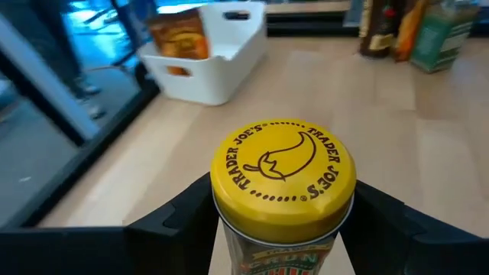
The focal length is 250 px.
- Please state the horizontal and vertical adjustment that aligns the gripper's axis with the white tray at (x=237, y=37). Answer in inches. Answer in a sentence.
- To line the gripper up with the white tray at (x=237, y=37) in its own frame, it should move 1.2 inches to the left and 3.1 inches up.
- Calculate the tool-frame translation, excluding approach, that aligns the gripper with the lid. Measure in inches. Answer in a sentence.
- Aiming the tool tip at the lid without moving forward requires 0.1 inches to the right and 0.7 inches up.
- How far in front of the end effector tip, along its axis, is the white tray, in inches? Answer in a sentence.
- To be level with the white tray, the gripper must still advance 16.5 inches.
